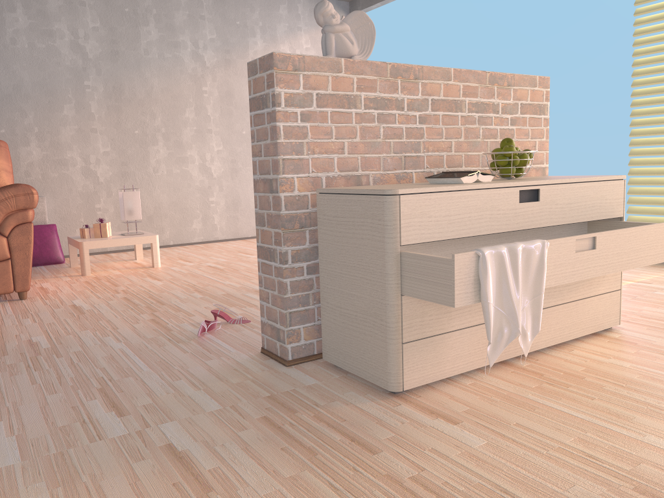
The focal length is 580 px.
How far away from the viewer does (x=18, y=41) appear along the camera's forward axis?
4.61 m

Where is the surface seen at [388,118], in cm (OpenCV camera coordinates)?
(21, -48, 214)

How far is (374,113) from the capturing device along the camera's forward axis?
210cm

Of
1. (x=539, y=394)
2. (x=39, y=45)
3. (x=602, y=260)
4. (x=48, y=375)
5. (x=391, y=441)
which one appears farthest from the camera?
(x=39, y=45)

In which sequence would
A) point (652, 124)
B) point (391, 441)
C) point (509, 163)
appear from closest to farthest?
point (391, 441), point (509, 163), point (652, 124)

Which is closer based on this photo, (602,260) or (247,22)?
(602,260)

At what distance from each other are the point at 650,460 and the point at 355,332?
0.86m

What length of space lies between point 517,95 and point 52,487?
2.24 metres

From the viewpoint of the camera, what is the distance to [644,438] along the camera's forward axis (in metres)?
1.40

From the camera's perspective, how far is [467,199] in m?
1.76

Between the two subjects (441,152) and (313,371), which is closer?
(313,371)

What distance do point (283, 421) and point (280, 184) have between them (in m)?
0.77

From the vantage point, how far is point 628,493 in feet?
3.84

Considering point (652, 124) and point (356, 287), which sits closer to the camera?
point (356, 287)

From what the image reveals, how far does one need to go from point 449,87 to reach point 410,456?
1.49 m

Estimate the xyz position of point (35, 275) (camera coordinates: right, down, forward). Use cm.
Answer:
(-212, 19, 410)

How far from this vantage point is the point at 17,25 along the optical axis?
15.1 ft

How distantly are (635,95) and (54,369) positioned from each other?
375 cm

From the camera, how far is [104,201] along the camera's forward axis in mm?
5077

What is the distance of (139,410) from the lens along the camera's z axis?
1672mm

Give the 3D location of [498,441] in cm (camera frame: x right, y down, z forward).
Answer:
(41, 47, 141)

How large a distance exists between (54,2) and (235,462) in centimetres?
468

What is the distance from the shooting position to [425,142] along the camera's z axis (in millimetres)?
2245
